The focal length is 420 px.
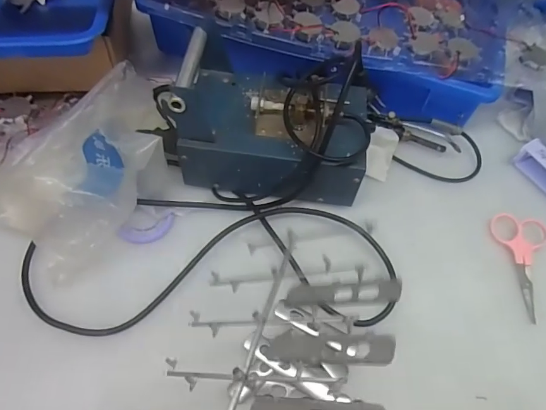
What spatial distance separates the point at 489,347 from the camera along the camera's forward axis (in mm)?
369

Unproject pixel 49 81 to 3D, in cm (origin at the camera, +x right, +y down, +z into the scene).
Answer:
(-25.7, -14.1, 48.4)

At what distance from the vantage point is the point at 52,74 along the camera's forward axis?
479mm

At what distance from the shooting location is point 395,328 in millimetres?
368

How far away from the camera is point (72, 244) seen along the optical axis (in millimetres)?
367

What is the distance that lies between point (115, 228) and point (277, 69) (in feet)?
0.76

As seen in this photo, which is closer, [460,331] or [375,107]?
[460,331]

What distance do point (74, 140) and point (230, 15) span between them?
0.20 m

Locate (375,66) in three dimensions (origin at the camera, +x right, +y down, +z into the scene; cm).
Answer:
(10.8, -14.7, 44.7)

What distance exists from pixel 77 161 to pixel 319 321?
0.27 meters

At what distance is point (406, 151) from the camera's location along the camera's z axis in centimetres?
48.3

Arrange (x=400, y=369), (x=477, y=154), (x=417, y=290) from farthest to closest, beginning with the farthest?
(x=477, y=154)
(x=417, y=290)
(x=400, y=369)

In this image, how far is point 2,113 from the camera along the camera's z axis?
465 millimetres

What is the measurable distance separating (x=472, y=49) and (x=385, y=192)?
17.7cm

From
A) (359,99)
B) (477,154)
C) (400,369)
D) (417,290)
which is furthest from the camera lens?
(477,154)

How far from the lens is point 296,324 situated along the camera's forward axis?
363 millimetres

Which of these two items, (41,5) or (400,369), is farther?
(41,5)

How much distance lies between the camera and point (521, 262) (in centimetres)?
41.3

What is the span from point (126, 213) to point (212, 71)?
174 mm

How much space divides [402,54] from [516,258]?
23.9cm

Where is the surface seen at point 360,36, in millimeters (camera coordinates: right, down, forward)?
(94, -180, 451)

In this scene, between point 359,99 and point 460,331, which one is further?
point 359,99

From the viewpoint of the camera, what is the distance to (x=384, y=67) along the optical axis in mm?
447
